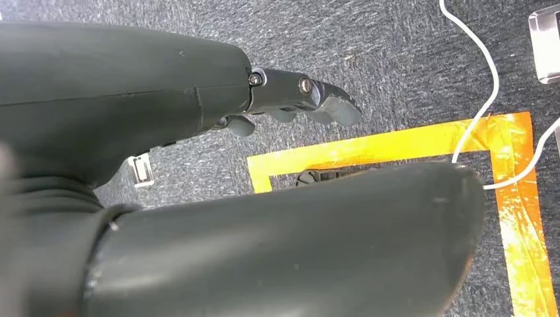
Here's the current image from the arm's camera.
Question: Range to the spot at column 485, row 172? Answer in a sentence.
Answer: Looking through the camera, the spot at column 485, row 172 is about 0.401 meters away.

